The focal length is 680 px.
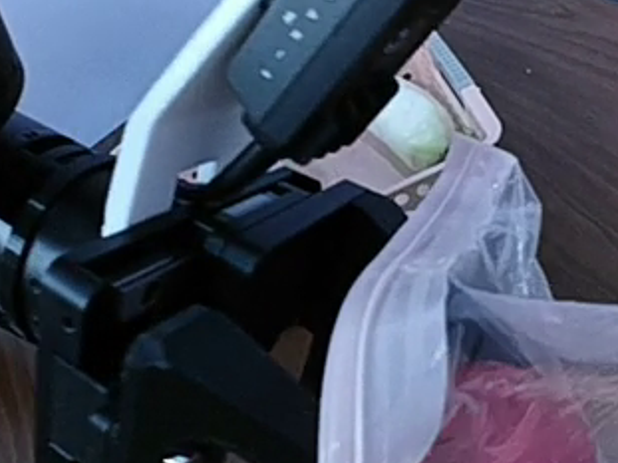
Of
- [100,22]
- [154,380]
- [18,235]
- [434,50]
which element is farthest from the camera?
[100,22]

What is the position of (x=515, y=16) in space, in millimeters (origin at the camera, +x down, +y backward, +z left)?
(-206, -609, -200)

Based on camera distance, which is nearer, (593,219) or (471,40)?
(593,219)

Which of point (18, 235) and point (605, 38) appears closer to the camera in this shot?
point (18, 235)

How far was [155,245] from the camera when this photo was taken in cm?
14.6

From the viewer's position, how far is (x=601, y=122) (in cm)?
47.1

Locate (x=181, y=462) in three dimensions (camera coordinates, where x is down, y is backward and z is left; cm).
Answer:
(4.3, -12.0, 2.4)

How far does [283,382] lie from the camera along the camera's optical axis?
0.120 m

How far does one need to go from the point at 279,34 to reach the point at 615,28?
0.515 m

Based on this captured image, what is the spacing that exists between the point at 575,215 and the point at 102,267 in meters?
0.368

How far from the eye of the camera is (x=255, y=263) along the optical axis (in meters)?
0.148

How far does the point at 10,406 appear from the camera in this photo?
21.24 inches

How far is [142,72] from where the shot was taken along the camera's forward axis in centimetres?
83.5

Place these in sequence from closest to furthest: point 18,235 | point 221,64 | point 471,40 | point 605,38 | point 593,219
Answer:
point 221,64 < point 18,235 < point 593,219 < point 605,38 < point 471,40

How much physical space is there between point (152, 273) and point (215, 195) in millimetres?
32

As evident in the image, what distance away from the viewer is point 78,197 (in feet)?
0.551

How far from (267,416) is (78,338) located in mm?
41

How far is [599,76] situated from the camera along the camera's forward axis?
0.505 metres

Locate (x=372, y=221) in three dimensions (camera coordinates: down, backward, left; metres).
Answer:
(-0.003, -0.189, -0.018)

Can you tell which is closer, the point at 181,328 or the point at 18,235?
the point at 181,328

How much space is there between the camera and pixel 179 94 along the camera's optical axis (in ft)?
0.439

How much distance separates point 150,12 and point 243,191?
0.703 metres

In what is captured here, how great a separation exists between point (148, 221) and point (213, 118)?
2.7 centimetres
